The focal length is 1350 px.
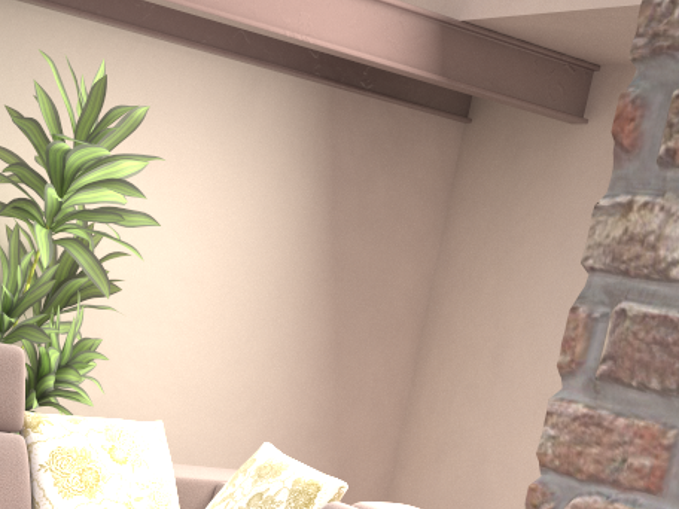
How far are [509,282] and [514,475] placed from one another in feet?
2.59

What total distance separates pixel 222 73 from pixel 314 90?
42 cm

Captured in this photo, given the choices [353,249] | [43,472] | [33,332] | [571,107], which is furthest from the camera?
[353,249]

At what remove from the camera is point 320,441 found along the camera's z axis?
19.3 feet

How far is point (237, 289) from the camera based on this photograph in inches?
220

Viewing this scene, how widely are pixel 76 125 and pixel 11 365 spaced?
0.81 metres

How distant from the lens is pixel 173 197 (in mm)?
5412

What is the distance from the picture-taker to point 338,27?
493cm

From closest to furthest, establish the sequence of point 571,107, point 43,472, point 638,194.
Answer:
point 638,194 → point 43,472 → point 571,107

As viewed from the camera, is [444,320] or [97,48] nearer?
[97,48]

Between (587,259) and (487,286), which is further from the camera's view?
(487,286)

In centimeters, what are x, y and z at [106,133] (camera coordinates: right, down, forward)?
(-72, -36, 439)

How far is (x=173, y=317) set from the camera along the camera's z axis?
5.45 metres

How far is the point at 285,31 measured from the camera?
4775 mm

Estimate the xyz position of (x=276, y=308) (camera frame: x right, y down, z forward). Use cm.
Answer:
(-26, 22, 571)

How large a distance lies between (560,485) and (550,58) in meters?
4.46

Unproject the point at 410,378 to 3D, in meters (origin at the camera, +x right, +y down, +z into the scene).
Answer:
(0.32, 0.54, 6.13)

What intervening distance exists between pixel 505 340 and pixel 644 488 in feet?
15.3

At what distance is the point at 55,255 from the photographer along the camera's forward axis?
497 centimetres

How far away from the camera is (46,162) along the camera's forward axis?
4.41 m

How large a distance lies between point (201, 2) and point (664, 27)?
143 inches

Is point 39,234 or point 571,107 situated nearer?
point 39,234

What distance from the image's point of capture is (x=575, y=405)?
3.66 ft
